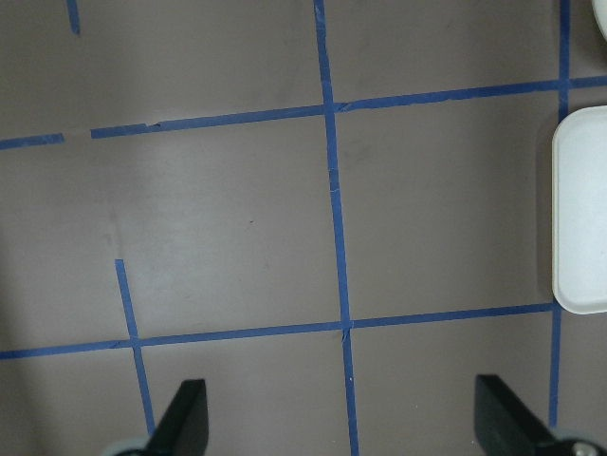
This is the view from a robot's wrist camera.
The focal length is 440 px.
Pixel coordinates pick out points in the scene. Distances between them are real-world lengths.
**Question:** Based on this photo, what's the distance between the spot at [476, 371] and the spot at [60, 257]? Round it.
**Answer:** 0.49m.

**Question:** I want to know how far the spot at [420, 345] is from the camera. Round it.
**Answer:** 0.51m.

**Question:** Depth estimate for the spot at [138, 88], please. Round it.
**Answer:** 0.45m.

